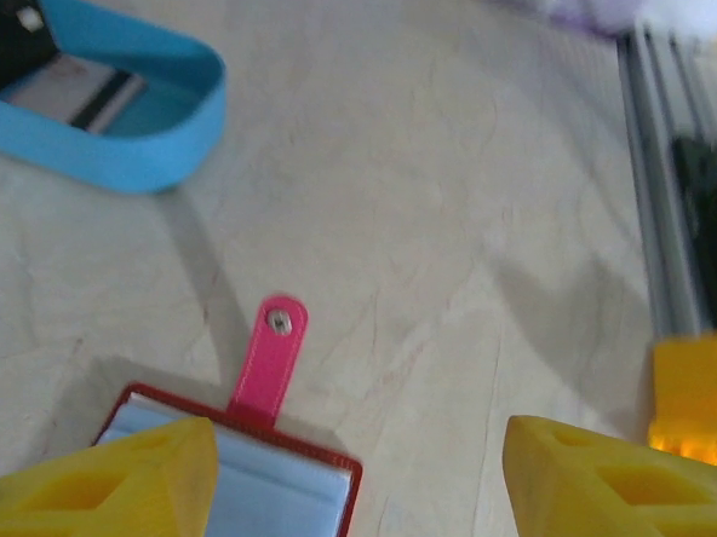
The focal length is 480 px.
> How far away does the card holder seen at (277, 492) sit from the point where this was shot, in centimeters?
~18.0 centimeters
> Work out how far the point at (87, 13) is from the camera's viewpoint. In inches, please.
~11.0 inches
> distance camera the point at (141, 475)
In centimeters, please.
~6.8 centimeters
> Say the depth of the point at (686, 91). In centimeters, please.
~47.2 centimeters
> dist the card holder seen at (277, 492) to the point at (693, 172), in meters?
~0.388 meters
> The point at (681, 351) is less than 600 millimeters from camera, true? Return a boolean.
true
